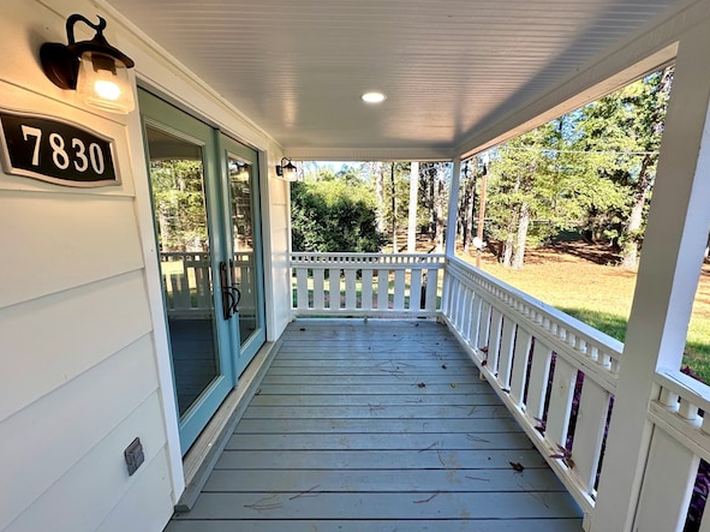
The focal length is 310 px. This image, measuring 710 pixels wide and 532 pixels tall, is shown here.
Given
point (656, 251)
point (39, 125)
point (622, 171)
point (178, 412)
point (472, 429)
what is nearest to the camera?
point (39, 125)

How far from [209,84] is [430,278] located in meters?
3.14

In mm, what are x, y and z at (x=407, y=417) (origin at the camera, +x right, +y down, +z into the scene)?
(379, 1080, 2245)

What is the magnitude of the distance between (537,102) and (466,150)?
1.42 metres

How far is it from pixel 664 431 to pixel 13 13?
7.69 ft

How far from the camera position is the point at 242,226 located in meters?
2.75

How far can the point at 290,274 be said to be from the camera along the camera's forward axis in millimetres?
4091

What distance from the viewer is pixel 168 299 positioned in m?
1.69

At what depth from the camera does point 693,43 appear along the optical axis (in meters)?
1.00

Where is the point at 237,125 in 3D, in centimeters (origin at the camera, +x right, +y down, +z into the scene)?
(-90, -107, 240)

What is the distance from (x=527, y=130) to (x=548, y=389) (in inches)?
74.4

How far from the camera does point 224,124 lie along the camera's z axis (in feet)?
7.10

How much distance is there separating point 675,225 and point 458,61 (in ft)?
3.67

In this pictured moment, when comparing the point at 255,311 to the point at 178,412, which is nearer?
the point at 178,412

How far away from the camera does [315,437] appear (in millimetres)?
2051

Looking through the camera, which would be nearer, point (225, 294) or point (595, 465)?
point (595, 465)

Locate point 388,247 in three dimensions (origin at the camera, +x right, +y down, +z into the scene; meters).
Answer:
(1.03, -0.55, 9.52)

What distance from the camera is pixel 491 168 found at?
27.3 feet

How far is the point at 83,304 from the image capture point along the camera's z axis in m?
1.04

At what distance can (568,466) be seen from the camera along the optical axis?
5.40 ft

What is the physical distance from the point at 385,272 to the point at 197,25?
324 cm

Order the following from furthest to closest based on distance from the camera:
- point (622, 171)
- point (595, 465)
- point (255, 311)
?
point (622, 171) → point (255, 311) → point (595, 465)

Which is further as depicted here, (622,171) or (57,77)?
(622,171)
